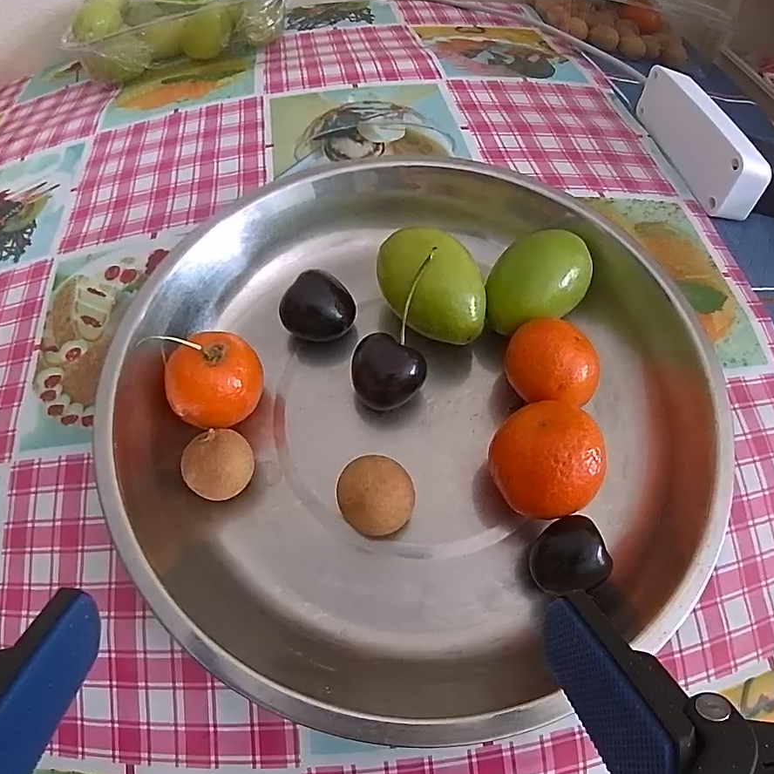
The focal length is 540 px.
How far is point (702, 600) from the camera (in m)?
0.159
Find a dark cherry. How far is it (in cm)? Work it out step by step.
Position in the image: (314, 309)
Edge pixels: (289, 287), (346, 332)
Span in pixels = √((346 - 289)² + (332 - 287)²) = 73 px
Physical span ≈ 2.9 cm
Distance from the camera = focal length × physical span / span in pixels = 540 × 2.9 / 73 = 21.5 cm
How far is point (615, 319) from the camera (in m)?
0.203
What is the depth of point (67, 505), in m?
0.204
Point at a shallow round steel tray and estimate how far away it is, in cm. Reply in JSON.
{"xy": [410, 636], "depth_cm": 16.9}
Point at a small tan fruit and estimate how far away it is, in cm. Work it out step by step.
Position in the image: (217, 459)
Edge pixels: (192, 490), (244, 437)
Span in pixels = √((244 - 192)² + (490 - 437)²) = 74 px
Physical span ≈ 2.6 cm
Distance from the camera = focal length × physical span / span in pixels = 540 × 2.6 / 74 = 19.0 cm
